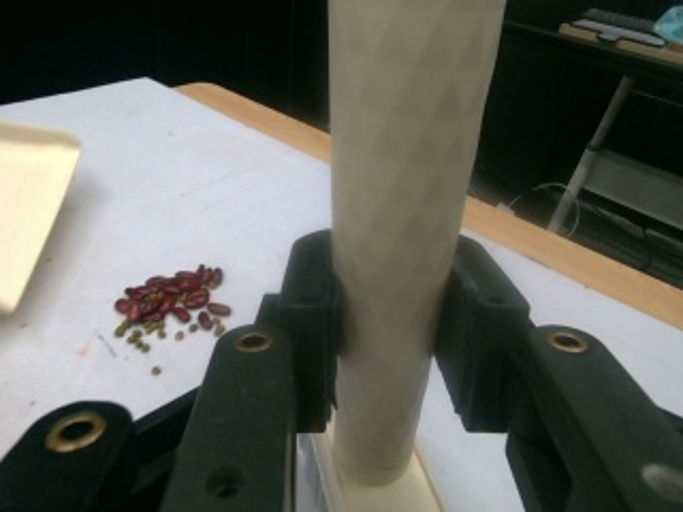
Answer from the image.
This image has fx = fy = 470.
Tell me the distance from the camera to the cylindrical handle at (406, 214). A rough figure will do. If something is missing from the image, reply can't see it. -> 3 inches
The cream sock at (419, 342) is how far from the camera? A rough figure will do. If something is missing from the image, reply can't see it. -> can't see it
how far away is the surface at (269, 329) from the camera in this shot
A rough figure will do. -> 3 inches
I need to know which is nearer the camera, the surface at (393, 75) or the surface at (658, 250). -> the surface at (393, 75)
